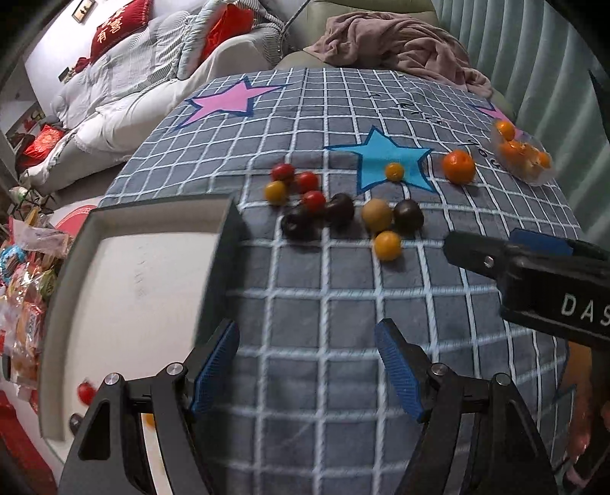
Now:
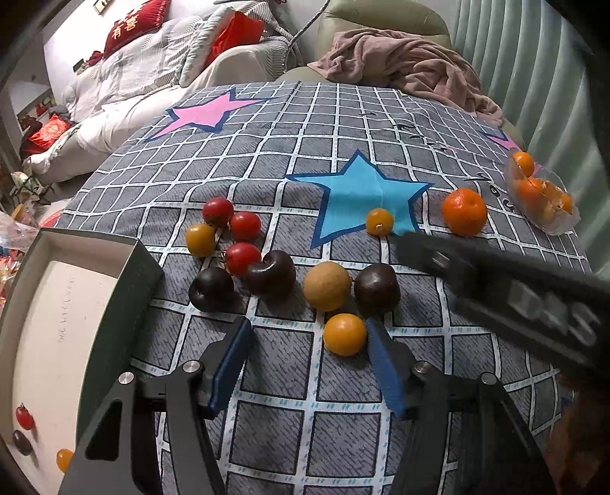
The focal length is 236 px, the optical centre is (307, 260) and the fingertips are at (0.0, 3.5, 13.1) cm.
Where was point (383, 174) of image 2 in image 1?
[395, 143]
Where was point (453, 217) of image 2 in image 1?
[450, 171]
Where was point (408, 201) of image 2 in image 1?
[417, 161]
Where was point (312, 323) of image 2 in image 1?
[370, 239]
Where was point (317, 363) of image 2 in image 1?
[378, 265]
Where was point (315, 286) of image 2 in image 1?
[371, 213]
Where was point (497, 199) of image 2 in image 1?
[485, 159]
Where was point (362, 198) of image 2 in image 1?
[385, 160]
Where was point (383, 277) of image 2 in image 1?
[411, 206]
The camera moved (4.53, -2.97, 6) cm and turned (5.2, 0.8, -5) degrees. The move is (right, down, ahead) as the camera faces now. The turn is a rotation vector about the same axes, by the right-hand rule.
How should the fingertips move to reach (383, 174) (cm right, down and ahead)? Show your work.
Same point in image 1: (395, 143)
Lens distortion: too large to triangulate
Depth ~ 20.3 cm
Right of the camera ~ 7.1 cm
Down from the camera ~ -8.1 cm
Offset = (right, down, depth) - fingertips = (7.1, -8.1, 20.3) - (0.0, 3.5, 13.1) = (7.1, -11.6, 7.2) cm
Between the fingers? no
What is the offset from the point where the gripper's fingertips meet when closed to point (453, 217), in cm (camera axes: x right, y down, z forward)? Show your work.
Same point in image 1: (450, 171)
Lens distortion: too large to triangulate
Depth ~ 15.2 cm
Right of the camera ~ 11.0 cm
Down from the camera ~ -3.3 cm
Offset = (right, down, depth) - fingertips = (11.0, -3.3, 15.2) - (0.0, 3.5, 13.1) = (11.0, -6.8, 2.1) cm
Between the fingers? no
